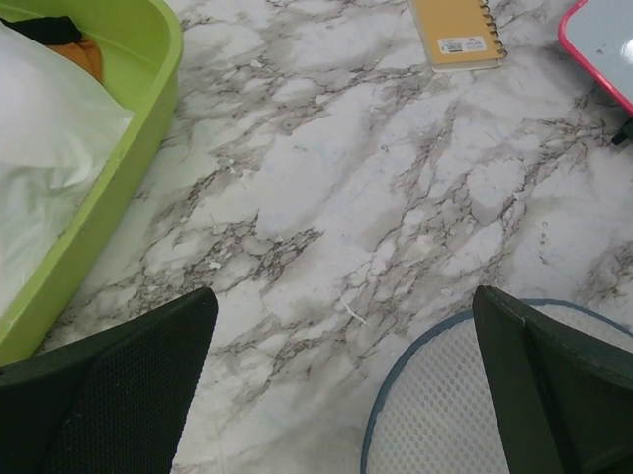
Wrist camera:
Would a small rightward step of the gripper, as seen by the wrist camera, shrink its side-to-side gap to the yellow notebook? Yes
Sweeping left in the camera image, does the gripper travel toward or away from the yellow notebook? Away from
